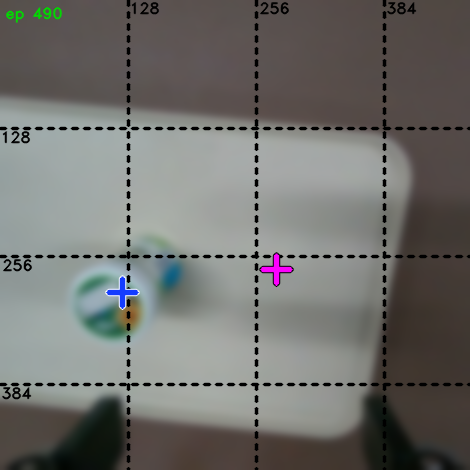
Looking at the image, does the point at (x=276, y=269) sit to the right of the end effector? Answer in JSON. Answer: {"value": true}
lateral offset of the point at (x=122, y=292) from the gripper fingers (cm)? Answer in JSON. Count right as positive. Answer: {"right_cm": -8.1}
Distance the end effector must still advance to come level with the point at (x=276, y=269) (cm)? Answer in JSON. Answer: {"value_cm": 19.2}
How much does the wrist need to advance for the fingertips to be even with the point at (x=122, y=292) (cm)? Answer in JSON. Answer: {"value_cm": 9.8}
